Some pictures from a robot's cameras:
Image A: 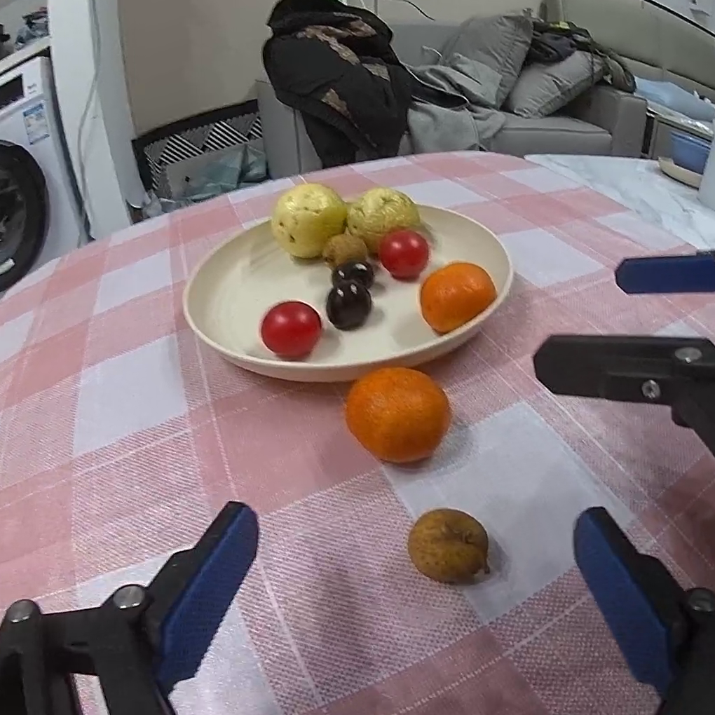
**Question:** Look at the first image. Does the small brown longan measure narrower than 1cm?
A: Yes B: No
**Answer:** B: No

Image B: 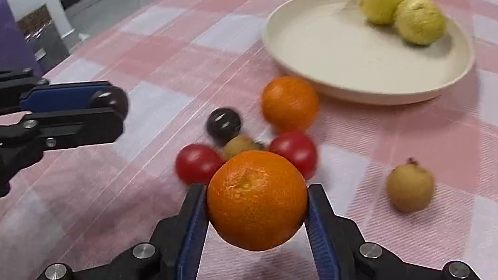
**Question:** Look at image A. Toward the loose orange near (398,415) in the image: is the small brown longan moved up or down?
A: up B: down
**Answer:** A: up

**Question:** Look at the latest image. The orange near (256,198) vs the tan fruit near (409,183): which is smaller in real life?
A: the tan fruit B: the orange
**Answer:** A: the tan fruit

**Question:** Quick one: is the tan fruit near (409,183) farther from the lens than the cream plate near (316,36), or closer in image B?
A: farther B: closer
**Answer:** B: closer

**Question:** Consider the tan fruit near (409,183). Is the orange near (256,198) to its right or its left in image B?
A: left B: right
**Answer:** A: left

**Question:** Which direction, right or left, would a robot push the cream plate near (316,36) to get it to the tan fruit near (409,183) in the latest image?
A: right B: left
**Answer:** A: right

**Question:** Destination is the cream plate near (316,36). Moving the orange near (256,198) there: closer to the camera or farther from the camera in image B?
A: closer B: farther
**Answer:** B: farther

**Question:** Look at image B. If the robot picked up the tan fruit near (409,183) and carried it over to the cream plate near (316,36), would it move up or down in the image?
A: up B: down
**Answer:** A: up

